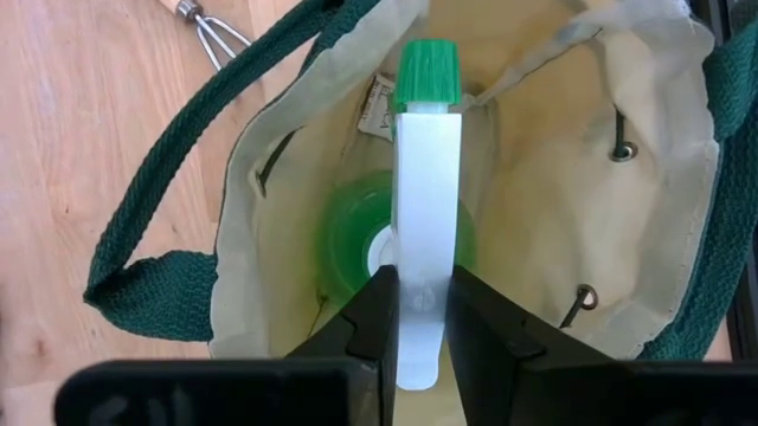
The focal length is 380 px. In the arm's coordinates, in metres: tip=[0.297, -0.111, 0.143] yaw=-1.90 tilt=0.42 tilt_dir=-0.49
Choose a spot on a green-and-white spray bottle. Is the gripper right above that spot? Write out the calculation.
Green-and-white spray bottle: pixel (424, 178)
Going straight down, the gripper lands at: (417, 281)
Offset right in the picture ≈ -0.002 m
Offset up in the picture ≈ 0.027 m
Picture right, in the arm's axes = (cos(yaw), sin(yaw)) = (cos(-1.90), sin(-1.90)) = (-0.323, -0.946)
Picture up, in the arm's axes = (-sin(yaw), cos(yaw)) = (0.946, -0.323)
Move = offset right * picture right + offset up * picture up = -0.002 * (-0.323, -0.946) + 0.027 * (0.946, -0.323) = (0.026, -0.007) m
New position = tip + move = (0.297, -0.111) + (0.026, -0.007) = (0.323, -0.118) m
Length of the move = sqrt(0.026^2 + (-0.007)^2) = 0.027 m
Lined up (within 0.02 m)? 0.027 >= 0.02, so no
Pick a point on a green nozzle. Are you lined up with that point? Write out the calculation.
Green nozzle: pixel (424, 59)
Going straight down, the gripper lands at: (417, 281)
Offset right in the picture ≈ -0.002 m
Offset up in the picture ≈ 0.052 m
Picture right, in the arm's axes = (cos(yaw), sin(yaw)) = (cos(-1.90), sin(-1.90)) = (-0.323, -0.946)
Picture up, in the arm's axes = (-sin(yaw), cos(yaw)) = (0.946, -0.323)
Move = offset right * picture right + offset up * picture up = -0.002 * (-0.323, -0.946) + 0.052 * (0.946, -0.323) = (0.050, -0.015) m
New position = tip + move = (0.297, -0.111) + (0.050, -0.015) = (0.347, -0.126) m
Length of the move = sqrt(0.050^2 + (-0.015)^2) = 0.052 m
Lined up (within 0.02 m)? 0.052 >= 0.02, so no
